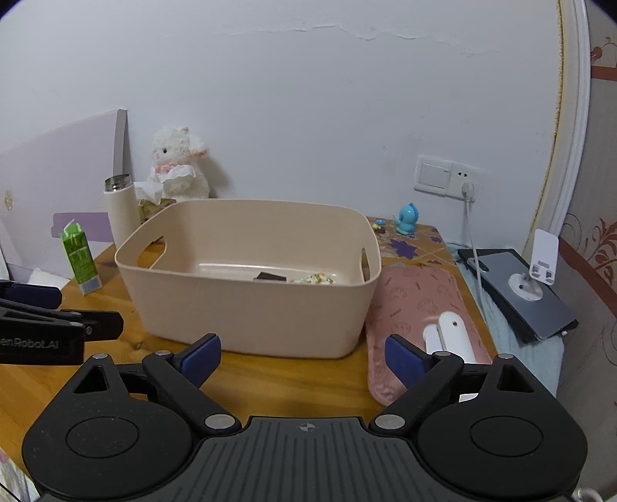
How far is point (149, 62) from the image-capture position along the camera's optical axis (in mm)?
509

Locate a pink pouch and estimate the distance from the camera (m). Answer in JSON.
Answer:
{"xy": [413, 309], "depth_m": 0.303}

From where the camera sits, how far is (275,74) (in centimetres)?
53.1

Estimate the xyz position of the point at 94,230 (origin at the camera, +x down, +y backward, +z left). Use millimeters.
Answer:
(-119, -674, 638)

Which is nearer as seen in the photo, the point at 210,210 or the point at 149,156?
the point at 210,210

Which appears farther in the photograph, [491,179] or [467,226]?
[467,226]

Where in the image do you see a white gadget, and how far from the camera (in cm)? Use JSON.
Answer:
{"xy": [451, 336], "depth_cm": 24.8}

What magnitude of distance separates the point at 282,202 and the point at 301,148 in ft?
0.935

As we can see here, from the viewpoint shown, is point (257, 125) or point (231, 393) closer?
point (231, 393)

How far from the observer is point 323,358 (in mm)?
308

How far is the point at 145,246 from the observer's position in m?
0.335

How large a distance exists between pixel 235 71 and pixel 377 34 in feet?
1.084

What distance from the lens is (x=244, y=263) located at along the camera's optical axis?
0.450 metres

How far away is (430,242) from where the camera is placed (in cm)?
59.7

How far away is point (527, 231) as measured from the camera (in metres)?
0.647

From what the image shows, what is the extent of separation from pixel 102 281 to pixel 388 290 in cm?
46.3

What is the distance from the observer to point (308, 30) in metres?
0.465

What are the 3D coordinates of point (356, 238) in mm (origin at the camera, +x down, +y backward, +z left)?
(-44, -393, -66)

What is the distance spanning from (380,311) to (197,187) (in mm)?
507
